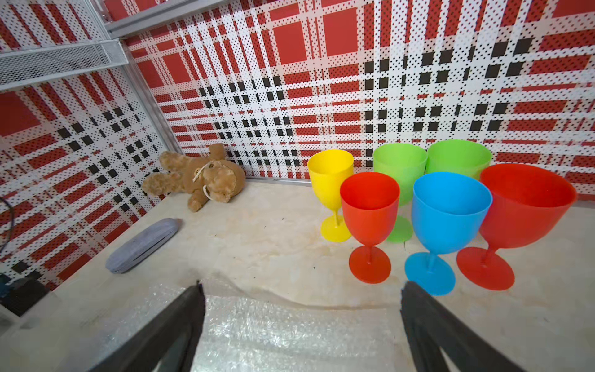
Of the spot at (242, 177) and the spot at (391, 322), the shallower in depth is the spot at (391, 322).
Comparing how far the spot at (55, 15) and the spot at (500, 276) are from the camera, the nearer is the spot at (500, 276).
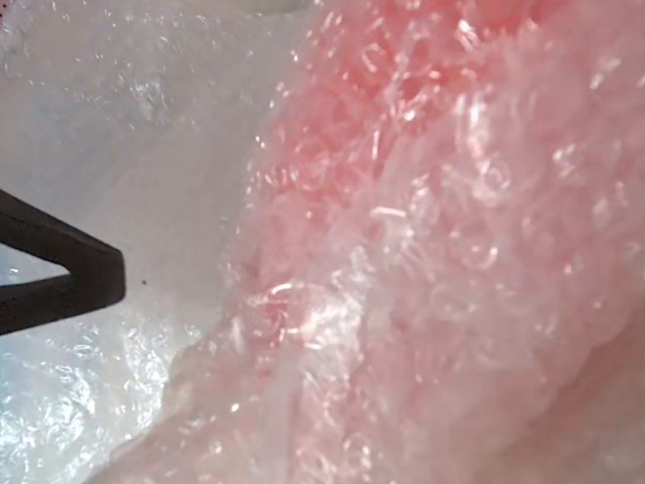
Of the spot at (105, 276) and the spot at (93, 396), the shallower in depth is the spot at (105, 276).
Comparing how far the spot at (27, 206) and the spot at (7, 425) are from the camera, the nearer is the spot at (27, 206).
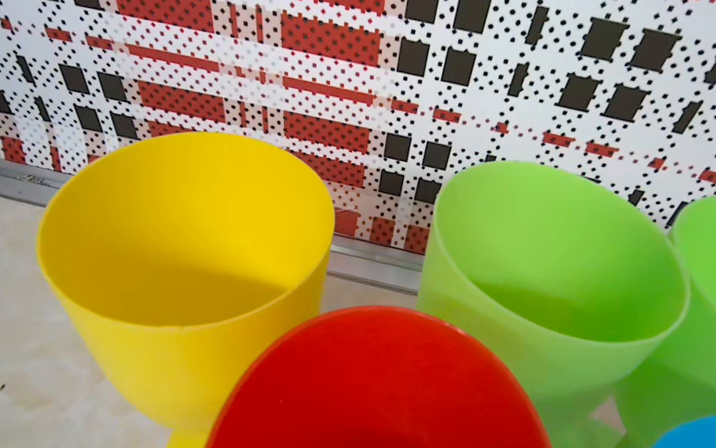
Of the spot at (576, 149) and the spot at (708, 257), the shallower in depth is the spot at (708, 257).
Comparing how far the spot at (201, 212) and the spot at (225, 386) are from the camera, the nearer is the spot at (225, 386).
